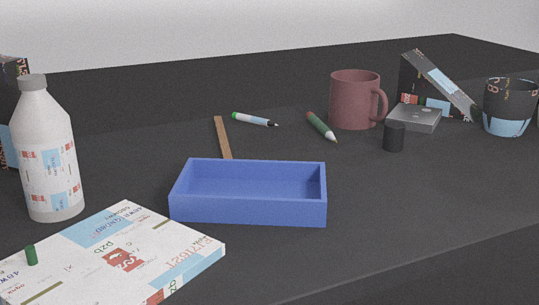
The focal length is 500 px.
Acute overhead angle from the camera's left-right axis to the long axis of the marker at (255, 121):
33°
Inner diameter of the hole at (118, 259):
2.4 cm
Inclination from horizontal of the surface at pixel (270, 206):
90°
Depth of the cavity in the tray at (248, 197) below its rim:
2.9 cm
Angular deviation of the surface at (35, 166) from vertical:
0°
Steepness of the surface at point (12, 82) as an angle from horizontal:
90°
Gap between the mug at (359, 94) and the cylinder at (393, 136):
4.6 cm
